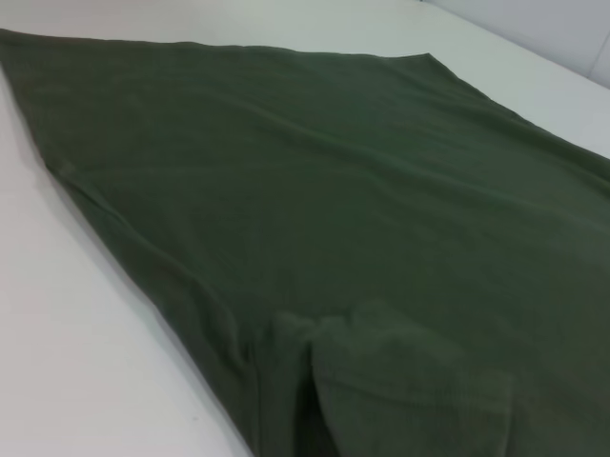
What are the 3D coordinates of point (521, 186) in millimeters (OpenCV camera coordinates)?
(188, -39, 493)

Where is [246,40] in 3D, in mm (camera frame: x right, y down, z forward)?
(-60, -223, 675)

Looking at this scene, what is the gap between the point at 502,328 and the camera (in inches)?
12.55

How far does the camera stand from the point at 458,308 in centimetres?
32.6

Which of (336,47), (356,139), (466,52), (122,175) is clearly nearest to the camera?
(122,175)

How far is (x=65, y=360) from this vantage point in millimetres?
240

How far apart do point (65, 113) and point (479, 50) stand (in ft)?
2.249

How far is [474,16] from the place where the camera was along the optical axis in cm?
108.2

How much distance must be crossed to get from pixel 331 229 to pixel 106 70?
266 mm

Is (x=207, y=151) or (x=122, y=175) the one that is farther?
(x=207, y=151)

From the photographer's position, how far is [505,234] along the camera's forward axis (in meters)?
0.413

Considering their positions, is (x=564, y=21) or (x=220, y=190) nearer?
(x=220, y=190)

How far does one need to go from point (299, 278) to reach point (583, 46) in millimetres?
823

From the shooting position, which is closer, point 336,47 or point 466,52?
point 336,47

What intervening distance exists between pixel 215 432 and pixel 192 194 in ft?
0.577

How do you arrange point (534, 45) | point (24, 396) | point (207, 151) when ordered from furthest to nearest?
point (534, 45)
point (207, 151)
point (24, 396)

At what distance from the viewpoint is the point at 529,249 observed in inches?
15.79

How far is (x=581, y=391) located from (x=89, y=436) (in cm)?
23.0

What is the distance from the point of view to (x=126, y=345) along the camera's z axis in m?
0.254

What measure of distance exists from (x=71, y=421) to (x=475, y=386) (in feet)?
0.580

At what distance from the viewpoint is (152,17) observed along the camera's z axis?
0.666 m

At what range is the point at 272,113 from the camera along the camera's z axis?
0.504 metres

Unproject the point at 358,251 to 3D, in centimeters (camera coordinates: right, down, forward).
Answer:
(3.7, 1.2, 35.3)
